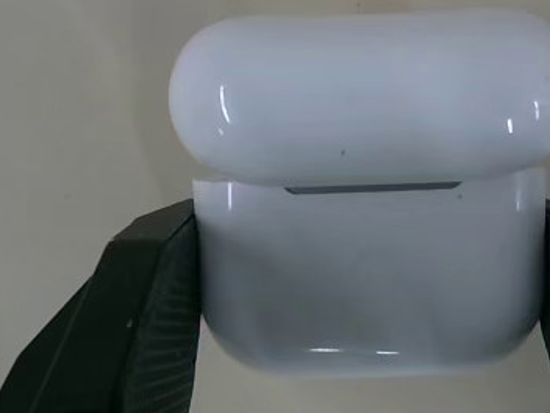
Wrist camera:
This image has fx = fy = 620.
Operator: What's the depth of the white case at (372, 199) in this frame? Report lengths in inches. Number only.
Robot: 3.2
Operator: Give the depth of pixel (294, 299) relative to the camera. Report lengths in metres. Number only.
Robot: 0.086
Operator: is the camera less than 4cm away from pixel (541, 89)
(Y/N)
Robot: N
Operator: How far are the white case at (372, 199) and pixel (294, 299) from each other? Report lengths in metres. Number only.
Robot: 0.018
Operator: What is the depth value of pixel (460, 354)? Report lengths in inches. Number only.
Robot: 3.3
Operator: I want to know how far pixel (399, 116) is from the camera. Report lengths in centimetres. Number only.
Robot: 7.2
